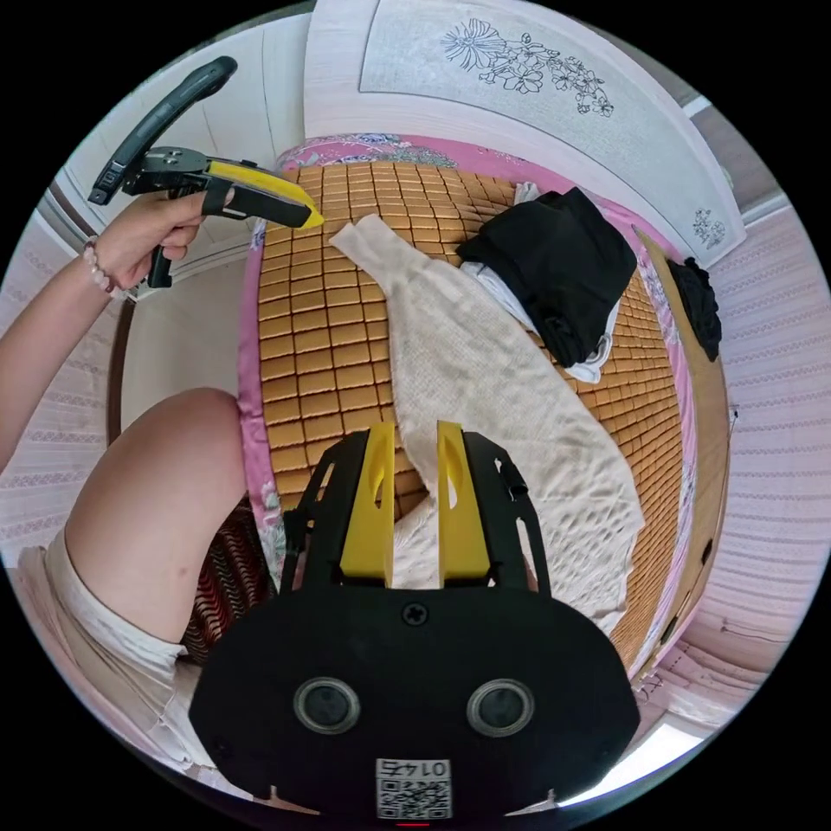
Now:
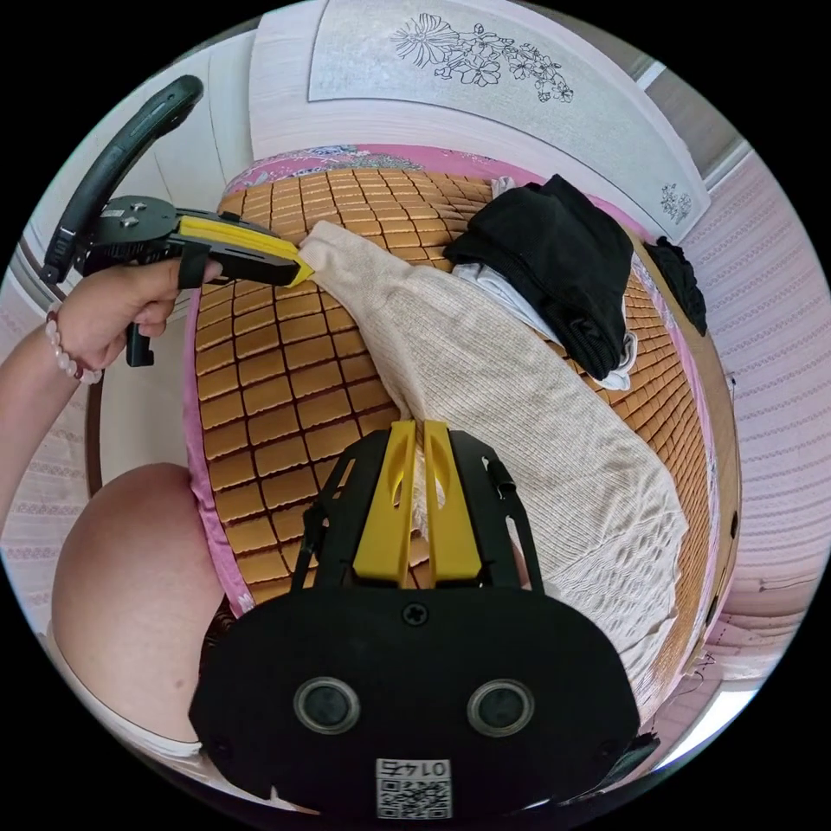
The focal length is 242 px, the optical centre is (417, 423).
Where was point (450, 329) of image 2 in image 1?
[450, 310]
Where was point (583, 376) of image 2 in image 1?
[555, 364]
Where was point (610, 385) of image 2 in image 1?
[580, 376]
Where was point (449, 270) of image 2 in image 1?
[458, 265]
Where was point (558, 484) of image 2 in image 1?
[513, 438]
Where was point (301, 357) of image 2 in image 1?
[340, 317]
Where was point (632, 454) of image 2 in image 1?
[590, 437]
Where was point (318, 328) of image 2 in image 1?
[354, 298]
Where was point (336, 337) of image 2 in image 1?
[366, 306]
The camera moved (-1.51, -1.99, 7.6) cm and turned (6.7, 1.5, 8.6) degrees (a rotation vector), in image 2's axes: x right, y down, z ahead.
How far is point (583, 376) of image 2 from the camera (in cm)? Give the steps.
Same point in image 1: (555, 364)
Lens distortion: too large to triangulate
Depth ≈ 22.2 cm
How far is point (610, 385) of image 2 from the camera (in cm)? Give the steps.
Same point in image 1: (580, 376)
Lens distortion: too large to triangulate
Depth ≈ 22.3 cm
